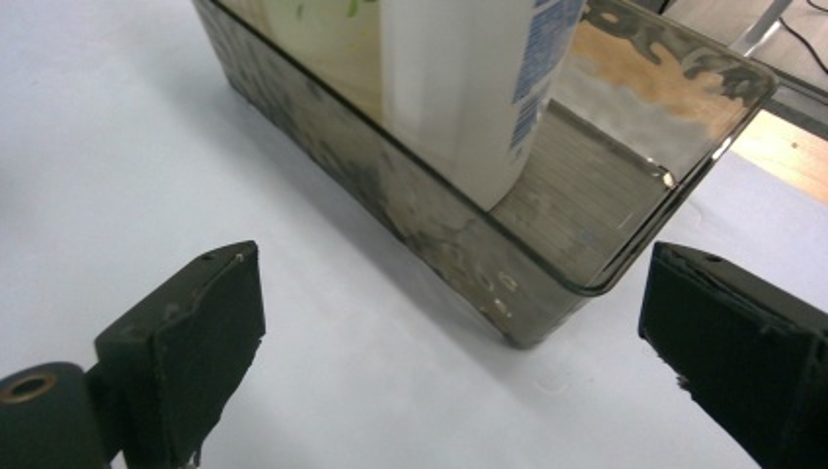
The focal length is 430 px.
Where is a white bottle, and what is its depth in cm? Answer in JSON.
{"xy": [473, 51], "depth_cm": 13.2}
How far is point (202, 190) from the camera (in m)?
0.24
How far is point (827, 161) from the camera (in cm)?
29.1
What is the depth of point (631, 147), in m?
0.26
